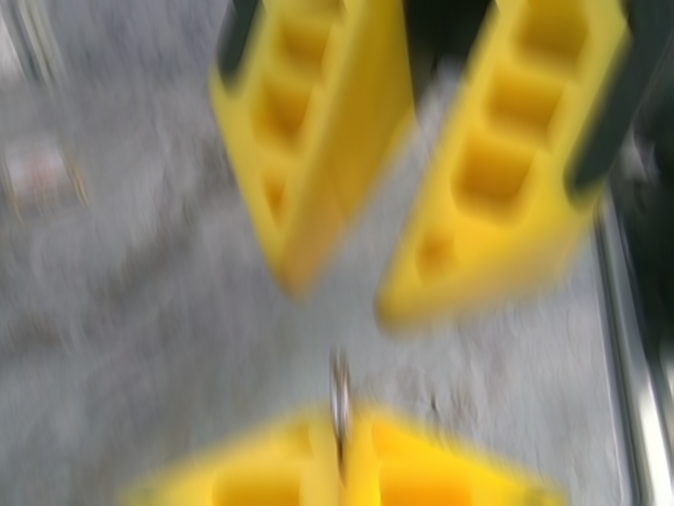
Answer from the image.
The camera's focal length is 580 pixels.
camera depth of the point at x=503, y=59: 3.4 inches
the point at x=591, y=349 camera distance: 13.6 inches
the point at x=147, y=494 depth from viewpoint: 2.7 inches
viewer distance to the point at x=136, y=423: 12.6 inches
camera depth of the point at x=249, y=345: 14.2 inches
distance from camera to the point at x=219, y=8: 28.2 inches
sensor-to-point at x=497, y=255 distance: 3.4 inches
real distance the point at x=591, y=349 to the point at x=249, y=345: 8.1 inches
